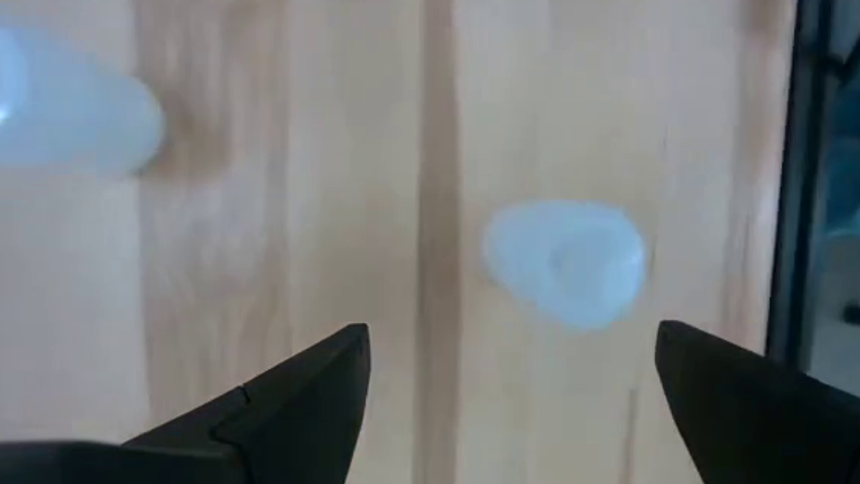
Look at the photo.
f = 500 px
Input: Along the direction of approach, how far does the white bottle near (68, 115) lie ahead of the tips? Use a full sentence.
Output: Measured along the approach axis, the fingertips are short of the white bottle near (68, 115) by 1.8 cm.
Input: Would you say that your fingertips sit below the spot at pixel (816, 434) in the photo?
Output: No.
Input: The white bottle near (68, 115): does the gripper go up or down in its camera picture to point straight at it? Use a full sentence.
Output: To point straight at the white bottle near (68, 115), the robot's hand shifts in its camera picture up.
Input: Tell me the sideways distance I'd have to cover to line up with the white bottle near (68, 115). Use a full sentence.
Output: Measured sideways from the fingers, the position of the white bottle near (68, 115) is 10.0 cm to the left.
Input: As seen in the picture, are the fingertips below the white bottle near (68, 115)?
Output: Yes.
